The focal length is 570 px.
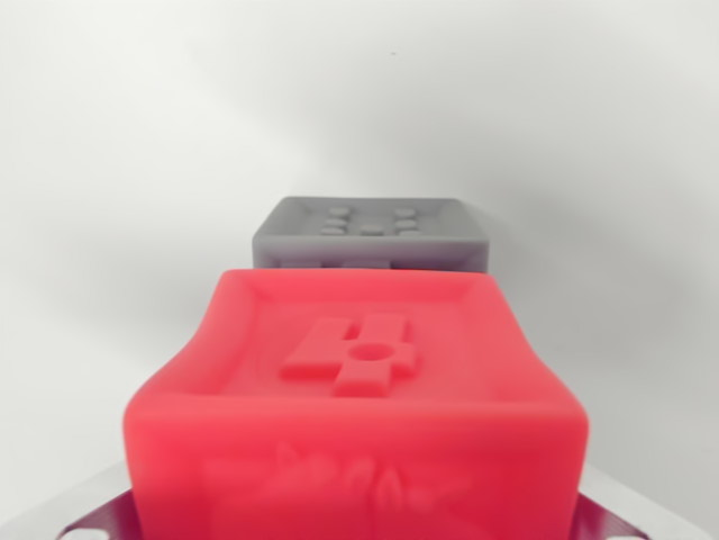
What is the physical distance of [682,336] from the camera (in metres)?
0.193

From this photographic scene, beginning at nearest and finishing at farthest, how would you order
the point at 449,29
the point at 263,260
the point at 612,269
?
the point at 263,260 → the point at 449,29 → the point at 612,269

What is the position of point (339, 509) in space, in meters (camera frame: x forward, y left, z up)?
(0.075, 0.004, -0.031)

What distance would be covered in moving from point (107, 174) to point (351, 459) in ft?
0.469

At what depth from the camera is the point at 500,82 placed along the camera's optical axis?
17.0 cm

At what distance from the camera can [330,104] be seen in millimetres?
172

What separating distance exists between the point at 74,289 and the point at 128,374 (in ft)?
0.110

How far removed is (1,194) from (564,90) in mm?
176

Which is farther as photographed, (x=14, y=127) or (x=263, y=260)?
(x=14, y=127)

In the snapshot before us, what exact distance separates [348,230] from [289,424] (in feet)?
0.265

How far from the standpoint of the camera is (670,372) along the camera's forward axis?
19.7cm

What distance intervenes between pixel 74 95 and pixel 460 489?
6.34 inches

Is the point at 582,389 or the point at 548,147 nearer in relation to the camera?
the point at 548,147

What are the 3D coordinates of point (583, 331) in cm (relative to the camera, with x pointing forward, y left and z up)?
(19.3, -7.2, -2.0)

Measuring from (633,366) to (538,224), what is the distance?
6.1cm

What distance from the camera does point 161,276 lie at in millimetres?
187

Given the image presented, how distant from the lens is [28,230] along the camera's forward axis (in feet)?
0.600

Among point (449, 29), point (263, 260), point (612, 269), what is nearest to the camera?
point (263, 260)

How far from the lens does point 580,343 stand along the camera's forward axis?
194 millimetres

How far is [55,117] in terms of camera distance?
173 millimetres

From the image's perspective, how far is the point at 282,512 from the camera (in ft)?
0.247

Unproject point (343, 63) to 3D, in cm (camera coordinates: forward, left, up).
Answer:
(16.9, 0.8, 6.1)

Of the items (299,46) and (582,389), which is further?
(582,389)
